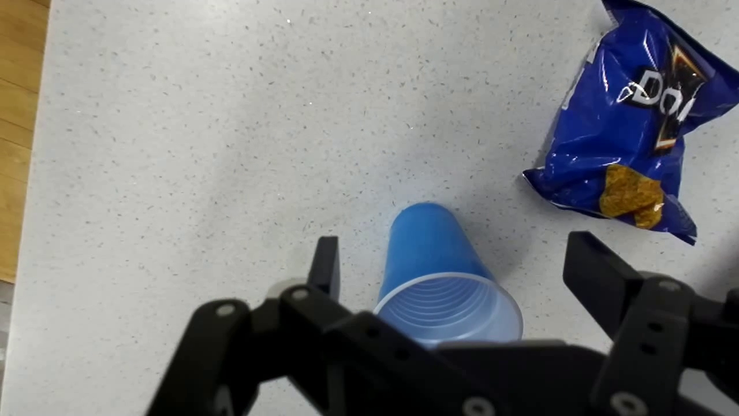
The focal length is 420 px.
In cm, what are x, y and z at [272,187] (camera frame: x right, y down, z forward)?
(-8.1, -1.2, 33.6)

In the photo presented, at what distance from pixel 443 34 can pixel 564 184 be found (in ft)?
0.452

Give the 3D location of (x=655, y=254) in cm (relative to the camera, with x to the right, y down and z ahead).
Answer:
(25.0, 4.6, 37.4)

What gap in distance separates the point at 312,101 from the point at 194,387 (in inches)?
9.82

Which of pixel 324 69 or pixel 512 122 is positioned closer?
pixel 324 69

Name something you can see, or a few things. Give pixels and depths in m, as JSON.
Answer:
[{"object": "blue chip bag", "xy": [629, 127], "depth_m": 0.273}, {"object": "cup", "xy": [427, 249], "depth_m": 0.269}]

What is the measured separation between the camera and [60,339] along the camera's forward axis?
1.329 ft

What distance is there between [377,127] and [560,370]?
249 millimetres

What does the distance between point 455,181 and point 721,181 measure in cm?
21.7

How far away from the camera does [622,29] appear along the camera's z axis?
0.848ft

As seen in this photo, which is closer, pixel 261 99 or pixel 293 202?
pixel 261 99

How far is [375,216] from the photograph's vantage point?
350mm

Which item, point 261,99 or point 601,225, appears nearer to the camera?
point 261,99

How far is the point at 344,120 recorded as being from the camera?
0.312 metres

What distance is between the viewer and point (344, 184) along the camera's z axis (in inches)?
13.23

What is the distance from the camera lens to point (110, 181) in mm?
330

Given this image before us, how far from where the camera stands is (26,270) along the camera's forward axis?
0.367 metres

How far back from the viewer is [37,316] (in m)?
0.391
